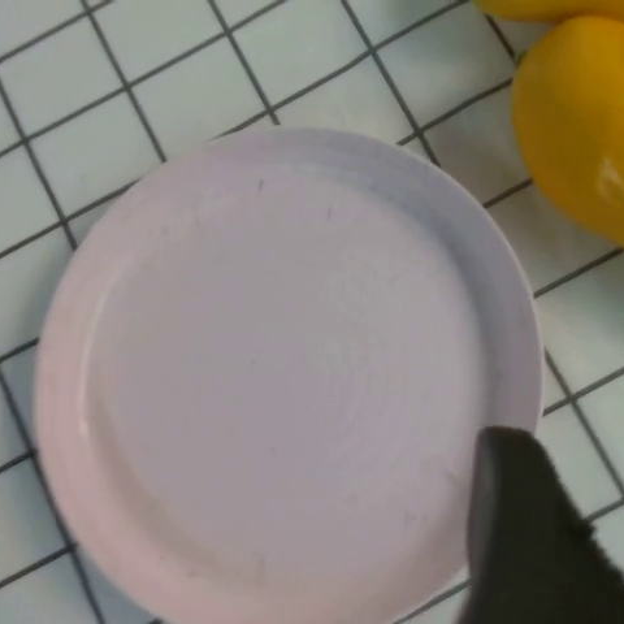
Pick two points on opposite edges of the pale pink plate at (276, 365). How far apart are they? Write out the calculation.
True size ≈ 19.2 cm
Opposite edges: (35, 376), (540, 376)
Apparent size = 540 − 35 = 505 px
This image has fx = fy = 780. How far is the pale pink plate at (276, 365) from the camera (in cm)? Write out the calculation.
Depth = focal length × true size ÷ apparent size = 780 × 19.2 ÷ 505 = 29.7 cm
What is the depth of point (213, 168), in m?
0.320
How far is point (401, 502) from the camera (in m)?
0.299
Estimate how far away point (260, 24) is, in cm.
34.6
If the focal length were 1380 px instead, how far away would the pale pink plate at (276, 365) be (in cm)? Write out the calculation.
Depth = focal length × true size ÷ apparent size = 1380 × 19.2 ÷ 505 = 52.5 cm
